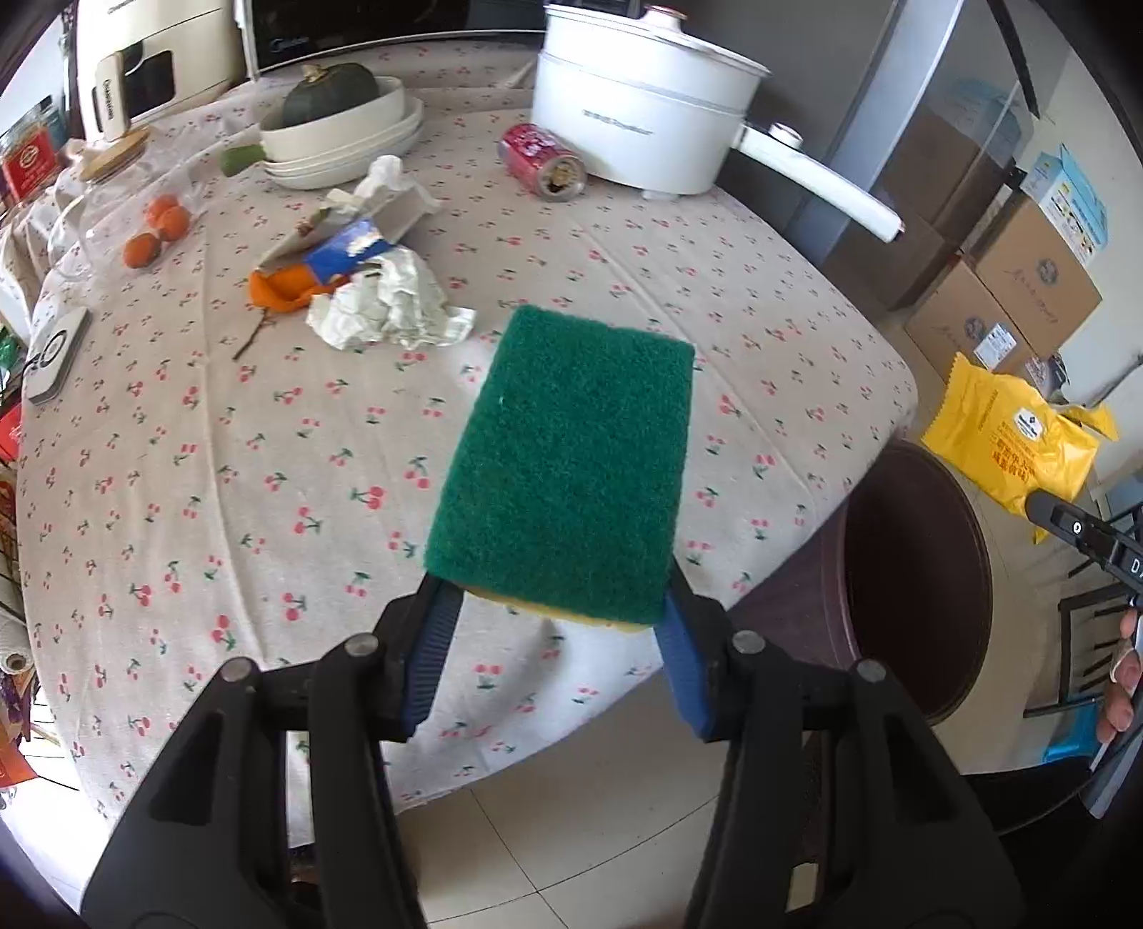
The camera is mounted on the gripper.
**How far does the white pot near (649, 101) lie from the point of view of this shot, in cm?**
approximately 28.2 centimetres

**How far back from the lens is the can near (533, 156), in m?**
approximately 0.309 metres

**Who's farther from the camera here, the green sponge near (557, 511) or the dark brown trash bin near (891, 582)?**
the dark brown trash bin

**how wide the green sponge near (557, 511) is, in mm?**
approximately 56 millimetres

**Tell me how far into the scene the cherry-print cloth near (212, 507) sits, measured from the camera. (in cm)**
approximately 18.0 centimetres

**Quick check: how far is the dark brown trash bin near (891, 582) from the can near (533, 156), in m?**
approximately 0.582 metres

